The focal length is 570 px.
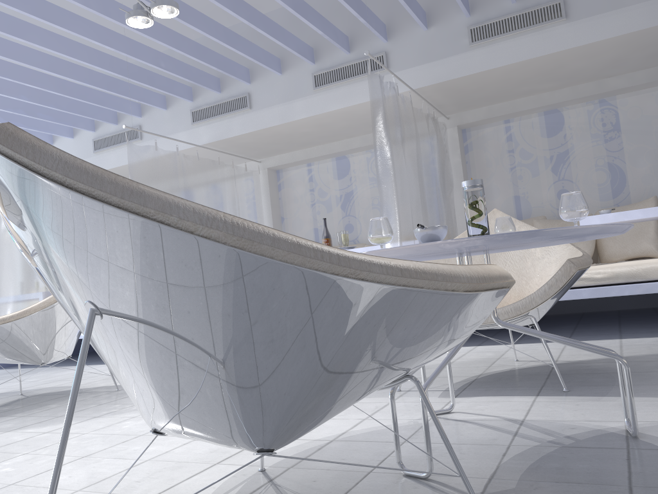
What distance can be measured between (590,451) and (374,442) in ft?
1.88

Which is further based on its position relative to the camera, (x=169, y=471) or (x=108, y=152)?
(x=108, y=152)

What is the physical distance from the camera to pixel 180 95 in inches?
219

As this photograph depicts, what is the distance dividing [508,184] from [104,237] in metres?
5.17

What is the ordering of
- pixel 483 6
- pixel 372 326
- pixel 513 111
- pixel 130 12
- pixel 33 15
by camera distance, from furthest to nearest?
1. pixel 513 111
2. pixel 483 6
3. pixel 33 15
4. pixel 130 12
5. pixel 372 326

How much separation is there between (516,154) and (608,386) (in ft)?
12.4

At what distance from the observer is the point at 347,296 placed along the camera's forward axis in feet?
2.53

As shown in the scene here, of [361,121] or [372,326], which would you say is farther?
[361,121]

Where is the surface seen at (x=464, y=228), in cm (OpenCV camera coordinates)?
(131, -18, 549)

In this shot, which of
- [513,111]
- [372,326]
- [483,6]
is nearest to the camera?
[372,326]

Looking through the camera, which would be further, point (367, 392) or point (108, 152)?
point (108, 152)

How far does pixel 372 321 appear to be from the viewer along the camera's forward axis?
2.66 ft

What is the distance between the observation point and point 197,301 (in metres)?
0.79

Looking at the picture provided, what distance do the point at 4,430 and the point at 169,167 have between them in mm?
3147

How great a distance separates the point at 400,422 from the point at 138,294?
4.10ft

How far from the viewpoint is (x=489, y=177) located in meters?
5.59

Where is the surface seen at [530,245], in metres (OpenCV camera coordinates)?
(0.55, 0.00, 1.57)

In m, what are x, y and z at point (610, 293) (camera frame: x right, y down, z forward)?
(1.53, 0.25, 3.10)

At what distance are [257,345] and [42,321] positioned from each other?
8.47 ft

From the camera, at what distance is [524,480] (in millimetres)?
1238

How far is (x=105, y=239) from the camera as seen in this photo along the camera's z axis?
79 centimetres

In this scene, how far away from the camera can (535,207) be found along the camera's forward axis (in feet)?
17.7

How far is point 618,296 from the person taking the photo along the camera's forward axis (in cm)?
489
